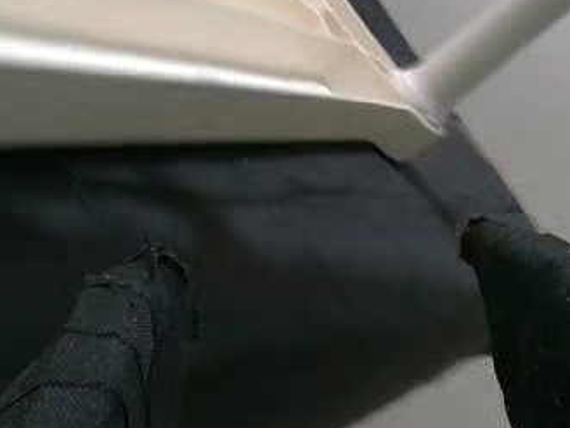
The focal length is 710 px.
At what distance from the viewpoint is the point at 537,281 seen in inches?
3.25

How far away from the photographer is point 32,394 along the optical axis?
0.069 meters

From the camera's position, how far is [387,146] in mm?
400

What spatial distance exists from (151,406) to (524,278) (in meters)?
0.047

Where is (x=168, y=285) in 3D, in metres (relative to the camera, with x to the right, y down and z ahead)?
(-0.015, 0.009, 0.090)

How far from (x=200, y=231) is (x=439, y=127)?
25.6 centimetres

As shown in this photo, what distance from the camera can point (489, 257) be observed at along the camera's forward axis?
0.099m

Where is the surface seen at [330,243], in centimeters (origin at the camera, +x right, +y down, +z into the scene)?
(1.8, 1.2, 28.8)

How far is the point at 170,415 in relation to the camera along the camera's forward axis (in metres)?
0.086

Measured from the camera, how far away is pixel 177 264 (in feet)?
0.323

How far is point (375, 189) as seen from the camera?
0.355m

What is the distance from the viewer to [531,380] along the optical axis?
3.31 inches

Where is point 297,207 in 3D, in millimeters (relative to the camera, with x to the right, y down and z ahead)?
(5, -3, 285)

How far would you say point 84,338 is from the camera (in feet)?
0.249
